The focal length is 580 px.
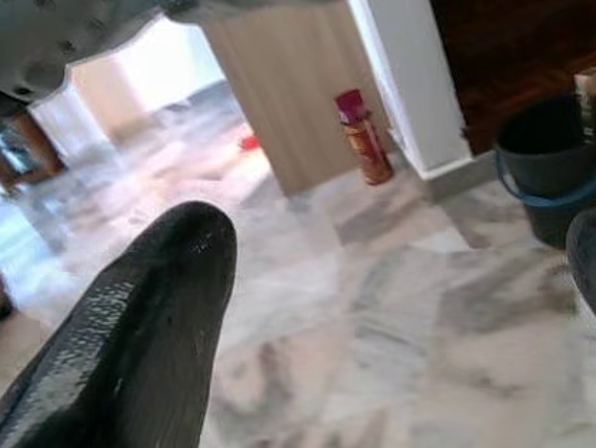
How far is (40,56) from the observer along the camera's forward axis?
20.8 centimetres

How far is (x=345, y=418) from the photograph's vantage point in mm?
1153

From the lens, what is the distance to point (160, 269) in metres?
0.075

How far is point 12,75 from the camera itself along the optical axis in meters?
0.213

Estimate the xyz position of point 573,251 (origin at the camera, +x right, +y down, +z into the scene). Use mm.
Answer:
(49, 5, 97)

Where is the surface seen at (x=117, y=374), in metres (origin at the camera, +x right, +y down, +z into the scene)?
(-0.018, 0.016, 0.061)

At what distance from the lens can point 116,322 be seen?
66 millimetres

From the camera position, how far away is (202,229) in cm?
9.3

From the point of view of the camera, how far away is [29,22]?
0.646 ft

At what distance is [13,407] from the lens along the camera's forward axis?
61 mm

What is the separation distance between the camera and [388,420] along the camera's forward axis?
3.626 ft

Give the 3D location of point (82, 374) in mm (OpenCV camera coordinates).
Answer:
(-22, 15, 60)
